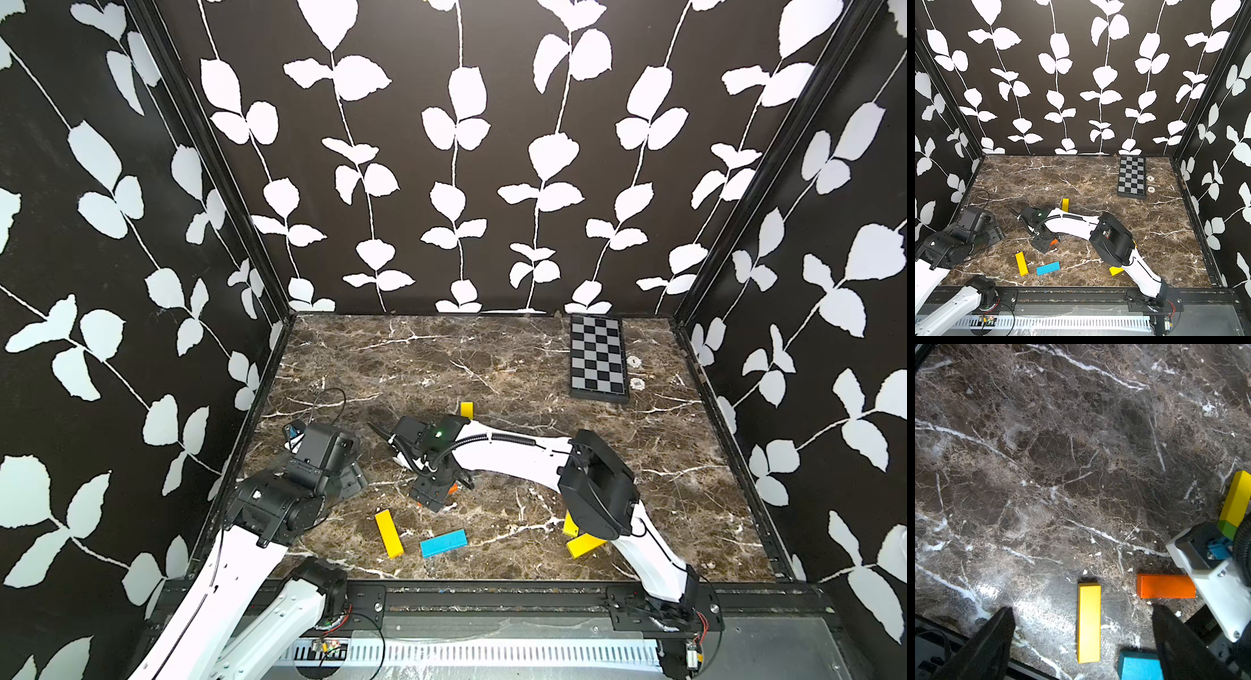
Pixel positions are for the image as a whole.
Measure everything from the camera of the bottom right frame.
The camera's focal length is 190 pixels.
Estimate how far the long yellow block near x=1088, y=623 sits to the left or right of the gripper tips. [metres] right by 0.011m
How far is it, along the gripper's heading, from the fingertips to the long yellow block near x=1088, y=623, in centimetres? about 9.5cm
